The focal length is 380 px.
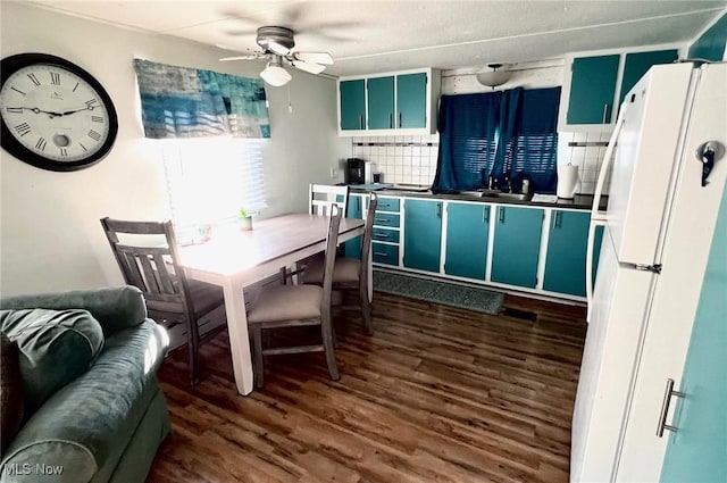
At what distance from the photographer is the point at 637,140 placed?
1.01 m

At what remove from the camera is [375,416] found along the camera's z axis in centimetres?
202

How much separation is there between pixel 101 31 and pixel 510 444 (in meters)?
3.17

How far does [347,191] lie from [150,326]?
183 centimetres

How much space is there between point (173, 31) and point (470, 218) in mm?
2762

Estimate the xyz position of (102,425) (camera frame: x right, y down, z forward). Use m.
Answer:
(-0.82, 0.58, 1.17)

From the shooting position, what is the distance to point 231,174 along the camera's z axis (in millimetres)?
3064

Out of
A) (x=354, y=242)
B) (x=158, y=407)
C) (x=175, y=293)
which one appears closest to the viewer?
(x=158, y=407)

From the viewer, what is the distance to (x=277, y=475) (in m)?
1.67

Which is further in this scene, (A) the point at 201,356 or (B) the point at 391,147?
(B) the point at 391,147

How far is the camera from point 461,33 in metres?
2.53

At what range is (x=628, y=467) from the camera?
3.85 ft

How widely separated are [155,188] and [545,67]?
342cm

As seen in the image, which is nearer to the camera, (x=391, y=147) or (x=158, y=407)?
(x=158, y=407)

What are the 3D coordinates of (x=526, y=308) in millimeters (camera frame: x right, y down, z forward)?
(1420, 584, 3268)

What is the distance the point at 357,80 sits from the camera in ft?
13.4

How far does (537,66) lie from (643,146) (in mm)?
2941

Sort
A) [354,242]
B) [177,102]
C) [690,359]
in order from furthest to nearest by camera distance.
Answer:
1. [354,242]
2. [177,102]
3. [690,359]

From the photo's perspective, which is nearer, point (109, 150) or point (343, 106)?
point (109, 150)

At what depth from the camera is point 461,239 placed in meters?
3.64

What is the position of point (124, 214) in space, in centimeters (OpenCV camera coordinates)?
(-153, -17, 239)

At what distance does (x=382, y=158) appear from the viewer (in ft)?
14.6

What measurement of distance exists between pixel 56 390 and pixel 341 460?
3.83ft
